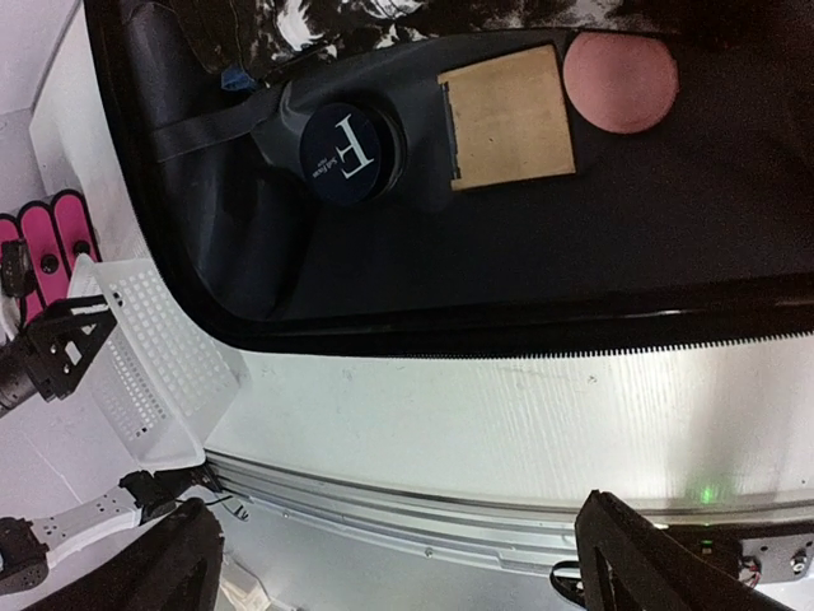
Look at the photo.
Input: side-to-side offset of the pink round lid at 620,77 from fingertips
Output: 10.0 centimeters right
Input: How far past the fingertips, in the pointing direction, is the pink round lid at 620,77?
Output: ~12.8 centimeters
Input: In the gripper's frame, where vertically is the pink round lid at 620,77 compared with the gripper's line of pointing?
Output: 11.0 centimeters up
